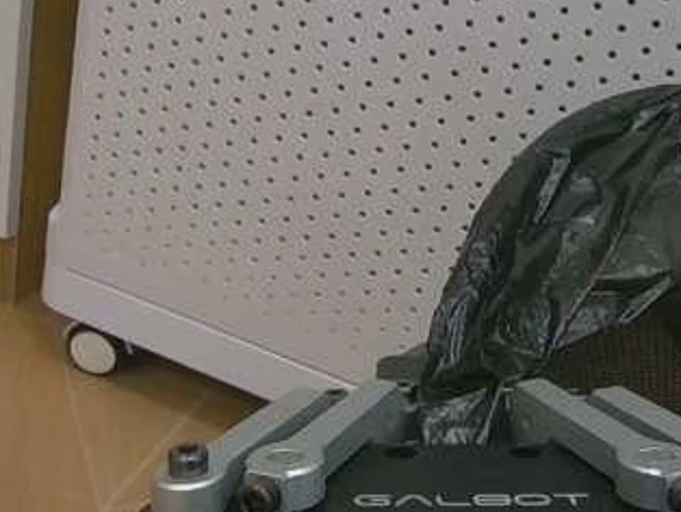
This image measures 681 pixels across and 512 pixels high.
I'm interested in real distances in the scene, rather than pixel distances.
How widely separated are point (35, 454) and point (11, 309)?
181 mm

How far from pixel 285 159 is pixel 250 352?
0.534 ft

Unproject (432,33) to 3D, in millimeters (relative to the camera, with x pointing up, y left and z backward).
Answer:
(135, -56, -506)

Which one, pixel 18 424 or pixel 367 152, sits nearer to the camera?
pixel 367 152

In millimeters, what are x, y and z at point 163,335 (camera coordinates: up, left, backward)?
(-61, 137, -688)

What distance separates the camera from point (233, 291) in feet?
2.118

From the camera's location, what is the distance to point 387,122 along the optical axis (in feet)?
1.779

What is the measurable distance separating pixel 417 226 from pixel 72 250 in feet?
0.949

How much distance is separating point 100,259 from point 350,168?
232mm

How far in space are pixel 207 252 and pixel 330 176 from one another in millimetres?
123

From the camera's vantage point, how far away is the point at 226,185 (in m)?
0.608

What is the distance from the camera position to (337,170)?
0.570 metres

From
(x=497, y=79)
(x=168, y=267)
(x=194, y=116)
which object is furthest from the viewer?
(x=168, y=267)

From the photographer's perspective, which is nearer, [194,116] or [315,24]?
[315,24]

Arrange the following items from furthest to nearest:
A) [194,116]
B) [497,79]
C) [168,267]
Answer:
[168,267]
[194,116]
[497,79]

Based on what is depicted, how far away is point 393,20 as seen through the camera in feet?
1.680

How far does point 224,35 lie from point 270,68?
0.038 meters

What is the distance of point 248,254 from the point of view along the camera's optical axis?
0.625 meters

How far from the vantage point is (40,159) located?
71.3cm

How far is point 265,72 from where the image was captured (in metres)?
0.560

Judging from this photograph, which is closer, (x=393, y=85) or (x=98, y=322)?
(x=393, y=85)

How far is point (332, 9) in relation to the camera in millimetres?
524

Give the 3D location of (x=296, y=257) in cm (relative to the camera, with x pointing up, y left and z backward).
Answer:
(0.0, 3.1, -61.1)
